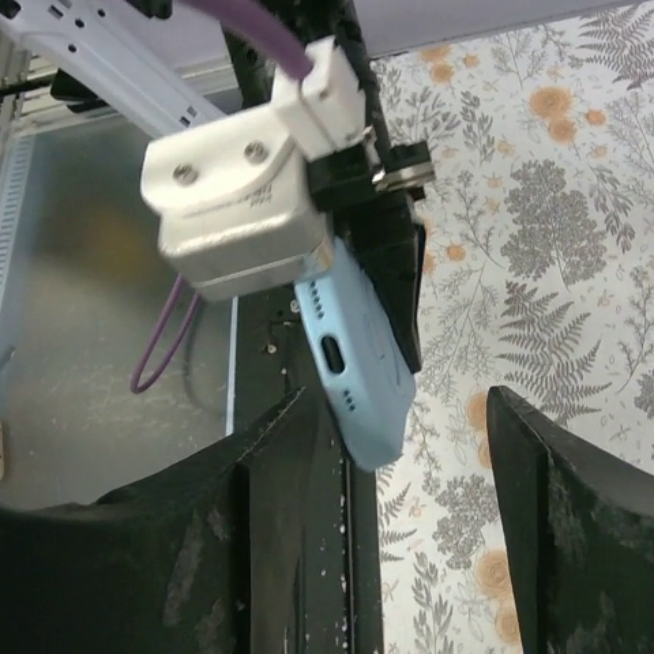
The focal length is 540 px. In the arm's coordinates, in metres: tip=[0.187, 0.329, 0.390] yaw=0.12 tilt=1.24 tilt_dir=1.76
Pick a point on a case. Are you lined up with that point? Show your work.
Case: at (359, 368)
Where the gripper would land if it went straight down: (480, 496)
Error right in the picture ≈ -0.011 m
Error up in the picture ≈ 0.010 m
Picture right, in the arm's axes = (cos(yaw), sin(yaw)) = (cos(0.12), sin(0.12)) = (0.993, 0.120)
Picture up, in the arm's axes = (-sin(yaw), cos(yaw)) = (-0.120, 0.993)
Move = error right × picture right + error up × picture up = -0.011 × (0.993, 0.120) + 0.010 × (-0.120, 0.993) = (-0.012, 0.009) m
Target = tip + move = (0.187, 0.329) + (-0.012, 0.009) = (0.175, 0.338) m
Length of the move = √((-0.012)² + 0.009²) = 0.015 m
Lined up (within 0.02 m)? 0.015 < 0.02, so yes
